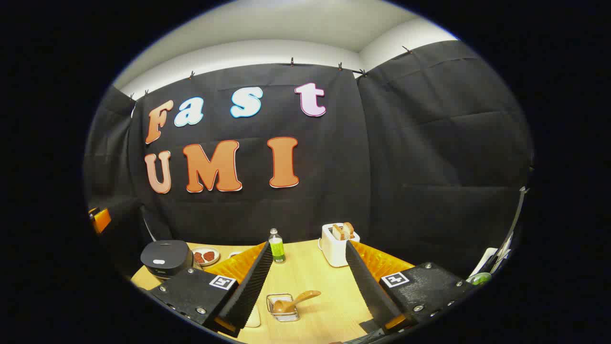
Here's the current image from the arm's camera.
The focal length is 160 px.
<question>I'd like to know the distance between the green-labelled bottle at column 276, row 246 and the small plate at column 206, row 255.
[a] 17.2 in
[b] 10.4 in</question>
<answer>a</answer>
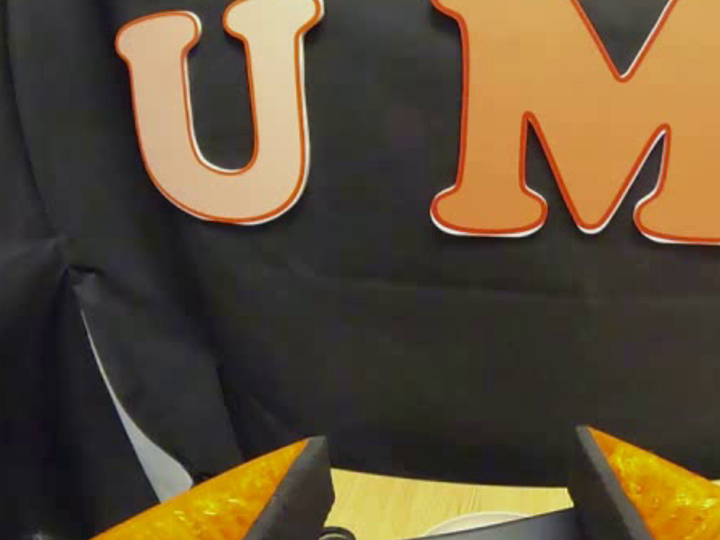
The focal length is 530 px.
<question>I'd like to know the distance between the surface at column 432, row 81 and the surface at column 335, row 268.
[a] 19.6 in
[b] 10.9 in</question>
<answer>b</answer>
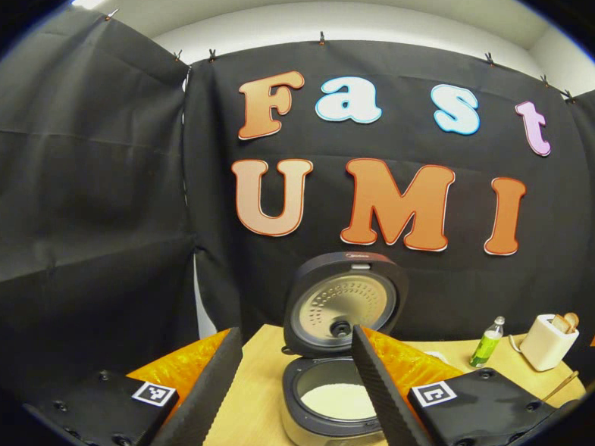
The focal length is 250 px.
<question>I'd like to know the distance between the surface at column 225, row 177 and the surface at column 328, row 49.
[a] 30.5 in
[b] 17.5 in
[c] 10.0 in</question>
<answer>a</answer>
